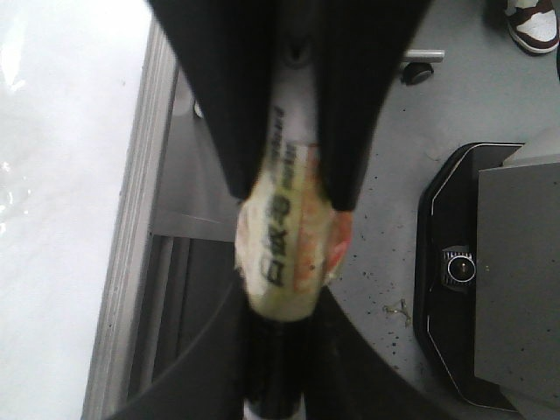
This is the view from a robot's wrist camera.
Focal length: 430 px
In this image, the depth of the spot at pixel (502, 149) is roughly 87 cm.
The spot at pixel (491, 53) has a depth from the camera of 103 cm.
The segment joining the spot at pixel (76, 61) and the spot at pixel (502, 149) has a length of 85 cm.
